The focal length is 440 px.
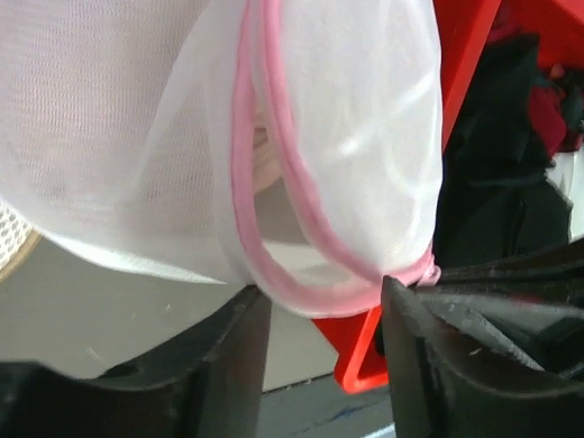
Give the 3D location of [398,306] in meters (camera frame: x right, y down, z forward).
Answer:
(0.028, 0.023, 0.114)

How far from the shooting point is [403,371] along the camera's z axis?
10.6cm

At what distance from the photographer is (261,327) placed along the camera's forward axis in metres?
0.14

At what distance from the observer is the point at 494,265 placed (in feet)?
0.66

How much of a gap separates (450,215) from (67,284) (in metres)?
0.23

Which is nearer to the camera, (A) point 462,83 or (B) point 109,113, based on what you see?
(B) point 109,113

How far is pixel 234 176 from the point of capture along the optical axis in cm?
12.2

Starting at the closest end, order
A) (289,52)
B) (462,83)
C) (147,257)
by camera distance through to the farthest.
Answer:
(289,52), (147,257), (462,83)

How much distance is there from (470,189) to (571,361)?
0.414 ft

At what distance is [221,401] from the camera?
0.09 metres

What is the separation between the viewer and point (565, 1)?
253 millimetres

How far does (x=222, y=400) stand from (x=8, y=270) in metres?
0.17

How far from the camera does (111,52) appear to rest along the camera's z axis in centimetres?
14.1

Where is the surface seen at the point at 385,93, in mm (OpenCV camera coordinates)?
(32, -43, 149)

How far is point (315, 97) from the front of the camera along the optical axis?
5.21 inches

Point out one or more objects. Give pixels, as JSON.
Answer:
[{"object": "pink band", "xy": [243, 164]}]

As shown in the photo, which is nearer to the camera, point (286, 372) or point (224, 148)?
point (224, 148)
